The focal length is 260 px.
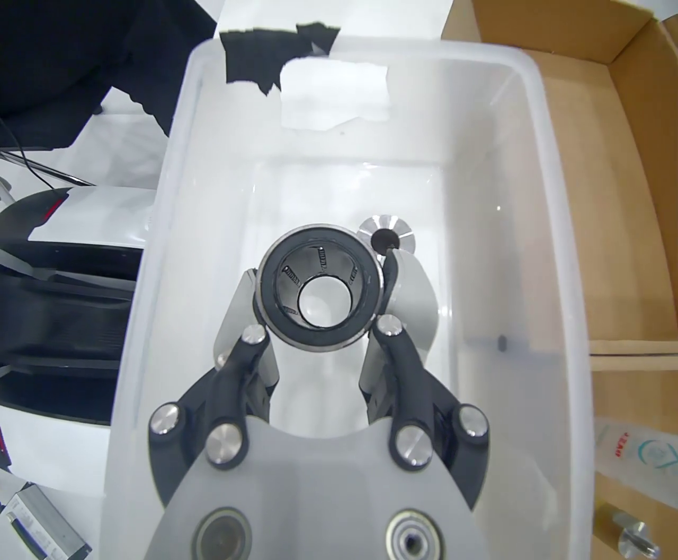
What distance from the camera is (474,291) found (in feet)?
0.567

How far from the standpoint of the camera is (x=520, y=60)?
13.0 centimetres

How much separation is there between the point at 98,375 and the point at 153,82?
1.857 ft

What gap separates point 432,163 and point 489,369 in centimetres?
16.9

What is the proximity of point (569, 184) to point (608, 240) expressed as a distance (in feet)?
0.194

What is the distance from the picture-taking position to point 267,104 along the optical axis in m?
0.173

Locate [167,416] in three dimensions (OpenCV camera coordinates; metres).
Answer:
(-0.045, 0.040, 0.066)

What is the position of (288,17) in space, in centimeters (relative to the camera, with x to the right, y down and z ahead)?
(-5.0, -28.6, 27.3)

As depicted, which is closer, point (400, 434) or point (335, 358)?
point (400, 434)

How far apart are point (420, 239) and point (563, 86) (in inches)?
9.40

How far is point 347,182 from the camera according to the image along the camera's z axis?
0.734ft

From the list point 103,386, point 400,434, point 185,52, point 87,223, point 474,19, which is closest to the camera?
point 400,434

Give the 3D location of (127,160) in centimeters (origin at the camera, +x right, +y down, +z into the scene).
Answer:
(-73.5, -38.5, 87.2)

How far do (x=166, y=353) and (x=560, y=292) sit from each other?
0.191 m

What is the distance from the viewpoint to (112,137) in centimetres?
89.0

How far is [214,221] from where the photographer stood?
190mm

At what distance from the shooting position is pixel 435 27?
0.873 ft

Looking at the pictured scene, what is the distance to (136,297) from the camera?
11.1cm

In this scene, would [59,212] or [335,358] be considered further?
[59,212]

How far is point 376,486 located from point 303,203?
0.200m

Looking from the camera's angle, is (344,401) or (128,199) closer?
(344,401)

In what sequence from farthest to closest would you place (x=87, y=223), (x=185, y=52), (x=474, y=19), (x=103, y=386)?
(x=103, y=386) > (x=87, y=223) > (x=185, y=52) > (x=474, y=19)

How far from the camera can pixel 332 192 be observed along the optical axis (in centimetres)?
22.2
